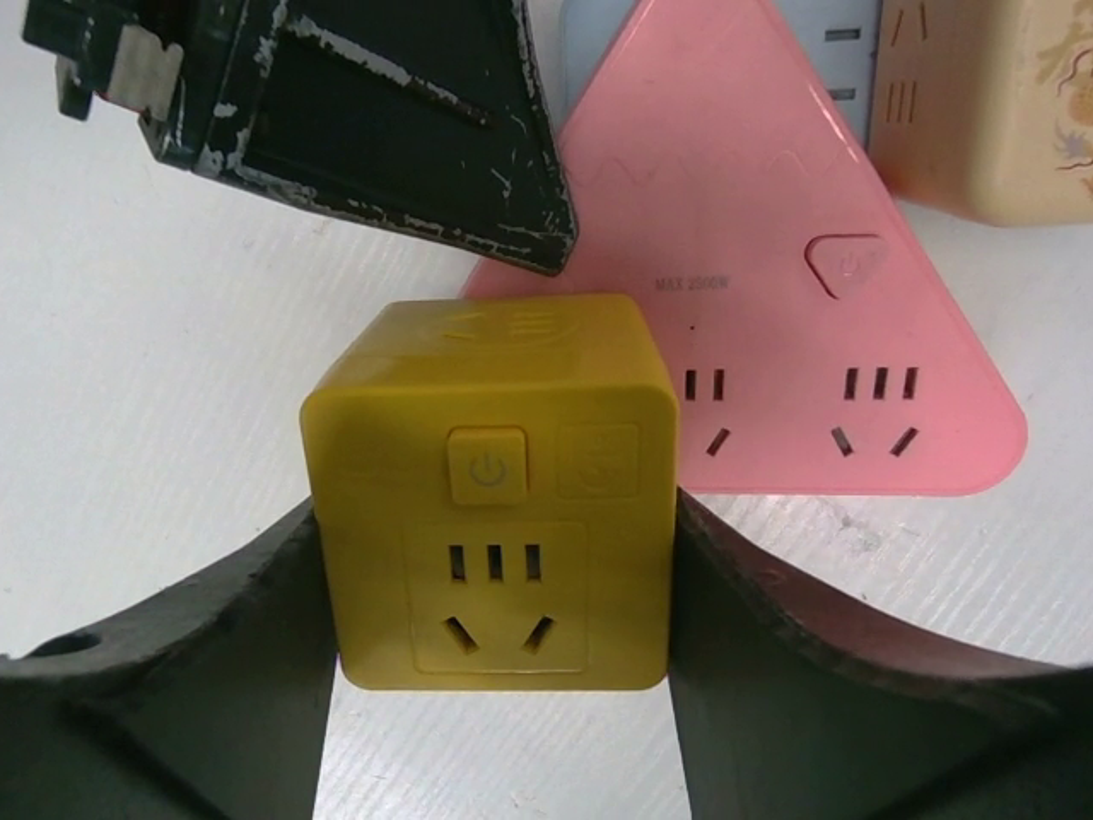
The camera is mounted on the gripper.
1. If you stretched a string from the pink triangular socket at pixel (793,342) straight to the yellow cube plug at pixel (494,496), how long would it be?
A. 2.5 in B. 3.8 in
B
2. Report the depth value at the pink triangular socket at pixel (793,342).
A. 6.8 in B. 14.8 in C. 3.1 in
A
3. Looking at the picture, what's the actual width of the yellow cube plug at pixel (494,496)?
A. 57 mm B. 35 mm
A
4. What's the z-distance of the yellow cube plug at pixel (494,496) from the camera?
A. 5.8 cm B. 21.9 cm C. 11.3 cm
C
